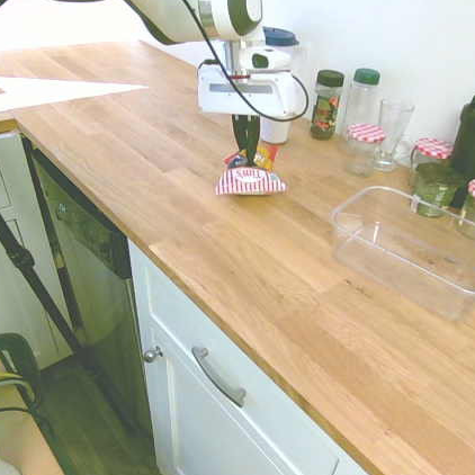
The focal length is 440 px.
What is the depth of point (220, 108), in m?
0.835
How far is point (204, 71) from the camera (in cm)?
82.0
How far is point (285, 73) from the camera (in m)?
0.756
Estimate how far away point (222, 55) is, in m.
0.758
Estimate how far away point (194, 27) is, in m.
0.664
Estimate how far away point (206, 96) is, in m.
0.840
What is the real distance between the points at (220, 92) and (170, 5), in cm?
19.2
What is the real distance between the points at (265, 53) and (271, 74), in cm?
3.6
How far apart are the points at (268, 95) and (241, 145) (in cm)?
12.1
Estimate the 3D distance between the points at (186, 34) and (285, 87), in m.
0.181
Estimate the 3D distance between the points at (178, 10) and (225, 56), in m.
0.121
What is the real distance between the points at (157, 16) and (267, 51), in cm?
18.9
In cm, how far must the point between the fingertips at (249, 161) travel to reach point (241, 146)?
3.4
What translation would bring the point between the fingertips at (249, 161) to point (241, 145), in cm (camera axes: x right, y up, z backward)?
-1.4, 2.7, 1.9
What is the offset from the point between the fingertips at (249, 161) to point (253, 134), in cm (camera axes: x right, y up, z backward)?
1.1, 4.3, 4.3
